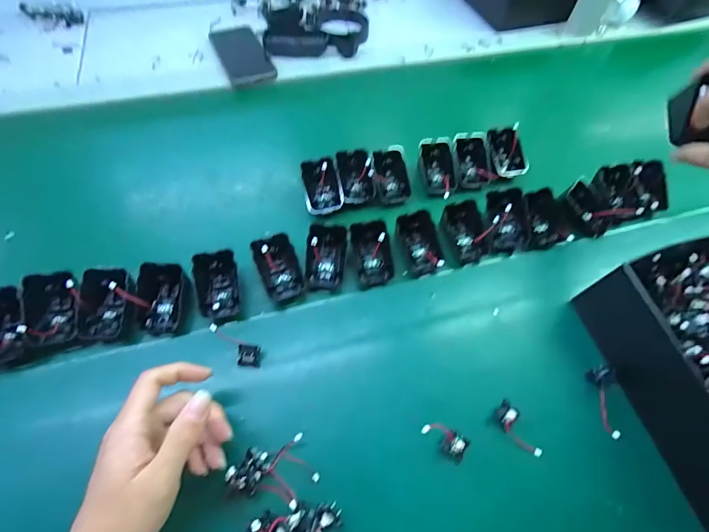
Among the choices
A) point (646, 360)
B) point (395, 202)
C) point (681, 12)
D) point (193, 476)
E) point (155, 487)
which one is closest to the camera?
point (155, 487)

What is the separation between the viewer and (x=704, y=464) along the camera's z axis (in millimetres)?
297

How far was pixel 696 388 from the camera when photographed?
0.291 meters

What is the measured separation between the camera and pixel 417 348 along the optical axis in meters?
0.381

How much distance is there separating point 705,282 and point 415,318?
0.289 m

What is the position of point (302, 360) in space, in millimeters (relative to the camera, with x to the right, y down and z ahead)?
(-53, 96, 372)

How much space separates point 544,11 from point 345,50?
38.9 centimetres

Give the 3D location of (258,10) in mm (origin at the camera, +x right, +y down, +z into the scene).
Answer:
(-184, -489, 702)

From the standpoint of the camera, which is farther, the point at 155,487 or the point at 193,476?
the point at 193,476

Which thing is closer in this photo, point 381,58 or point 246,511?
point 246,511

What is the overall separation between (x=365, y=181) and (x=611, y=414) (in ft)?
1.175

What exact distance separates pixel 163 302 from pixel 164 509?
19.8cm

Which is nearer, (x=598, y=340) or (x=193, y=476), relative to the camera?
(x=193, y=476)

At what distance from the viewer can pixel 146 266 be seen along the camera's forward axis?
1.201 feet

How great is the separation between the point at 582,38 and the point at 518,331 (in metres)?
0.652

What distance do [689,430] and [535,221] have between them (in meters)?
0.253

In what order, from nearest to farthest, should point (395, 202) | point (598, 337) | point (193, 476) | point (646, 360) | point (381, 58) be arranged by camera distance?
point (193, 476)
point (646, 360)
point (598, 337)
point (395, 202)
point (381, 58)

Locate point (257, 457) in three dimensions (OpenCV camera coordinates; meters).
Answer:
(-0.081, 0.161, 0.308)

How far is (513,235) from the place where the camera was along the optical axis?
0.445 m

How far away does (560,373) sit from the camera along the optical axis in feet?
1.195

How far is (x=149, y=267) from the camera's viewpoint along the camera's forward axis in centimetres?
36.8

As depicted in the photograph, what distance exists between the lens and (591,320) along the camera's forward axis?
377 mm

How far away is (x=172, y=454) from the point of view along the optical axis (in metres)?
0.243
